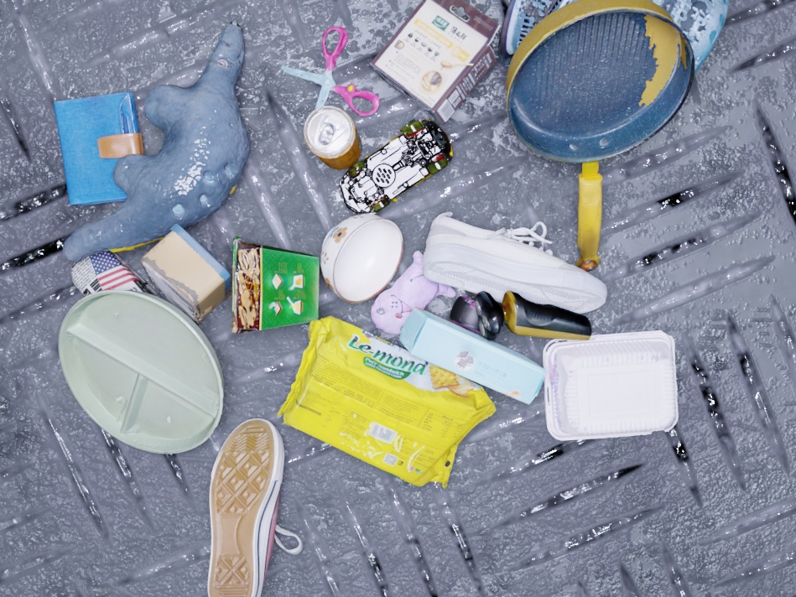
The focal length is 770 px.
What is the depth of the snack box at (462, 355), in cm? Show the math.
Edge pixels: (402, 326), (542, 386)
True size across the line of sight ≈ 18.9 cm
Size in the image = √((542 − 402)² + (386 − 326)²) = 152 px
Depth = focal length × true size / size in the image = 770 × 18.9 / 152 = 95.7 cm
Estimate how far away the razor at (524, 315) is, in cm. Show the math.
Edge pixels: (476, 311), (589, 321)
True size across the line of sight ≈ 14.0 cm
Size in the image = √((589 − 476)² + (321 − 311)²) = 113 px
Depth = focal length × true size / size in the image = 770 × 14.0 / 113 = 95.4 cm
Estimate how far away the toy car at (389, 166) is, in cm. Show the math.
Edge pixels: (343, 200), (445, 132)
True size across the line of sight ≈ 15.5 cm
Size in the image = √((445 − 343)² + (200 − 132)²) = 123 px
Depth = focal length × true size / size in the image = 770 × 15.5 / 123 = 97.0 cm
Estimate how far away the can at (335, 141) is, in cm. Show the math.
Edge pixels: (331, 105), (331, 168)
True size across the line of sight ≈ 7.4 cm
Size in the image = 168 − 105 = 63 px
Depth = focal length × true size / size in the image = 770 × 7.4 / 63 = 90.4 cm
